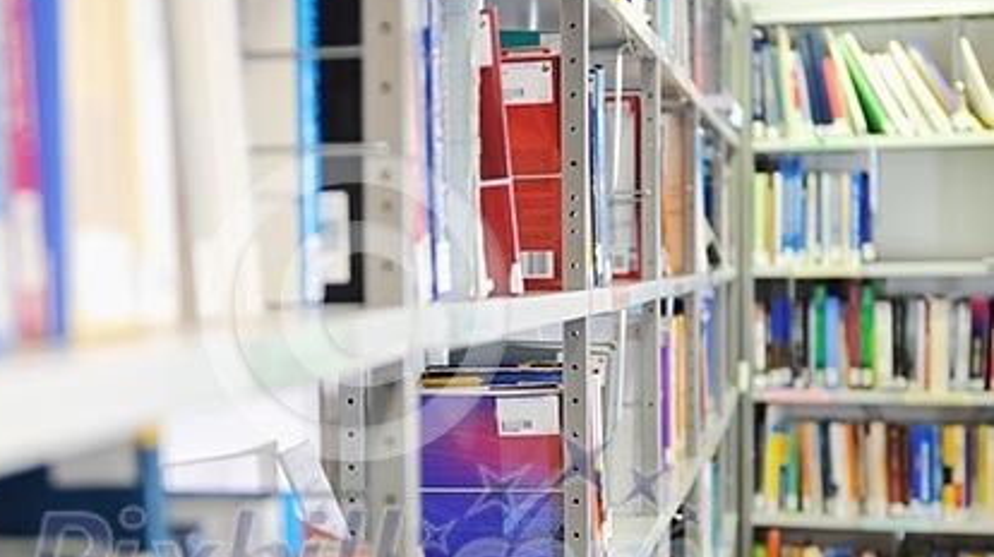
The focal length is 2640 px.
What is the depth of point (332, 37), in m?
2.52
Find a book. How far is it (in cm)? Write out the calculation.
Location: (495, 164)
Opposite edges: (486, 8), (505, 294)
Span in pixels = √((505 − 486)² + (294 − 8)²) = 287 px
Actual span ≈ 32.9 cm
Distance from the camera = focal length × actual span / span in pixels = 2640 × 32.9 / 287 = 302.6 cm
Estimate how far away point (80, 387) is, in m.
2.03
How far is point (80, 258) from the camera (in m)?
2.16
